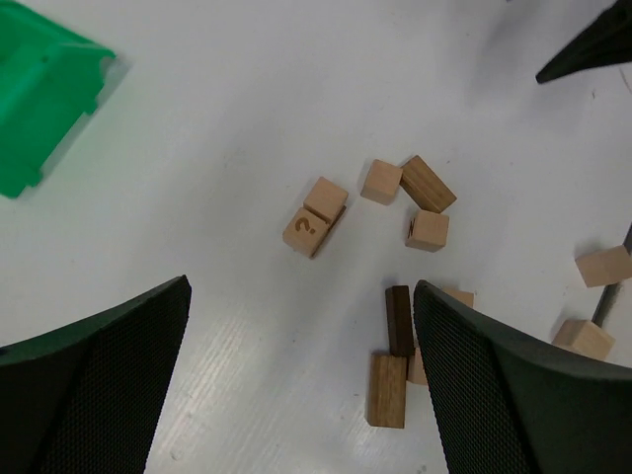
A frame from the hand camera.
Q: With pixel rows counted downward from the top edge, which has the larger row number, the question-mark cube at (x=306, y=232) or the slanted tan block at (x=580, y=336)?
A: the slanted tan block
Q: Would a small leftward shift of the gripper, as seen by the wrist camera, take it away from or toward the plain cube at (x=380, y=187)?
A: away from
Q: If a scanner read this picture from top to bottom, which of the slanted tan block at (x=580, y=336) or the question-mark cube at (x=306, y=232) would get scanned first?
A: the question-mark cube
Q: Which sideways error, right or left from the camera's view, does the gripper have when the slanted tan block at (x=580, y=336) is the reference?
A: left
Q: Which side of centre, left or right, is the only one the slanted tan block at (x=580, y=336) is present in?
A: right
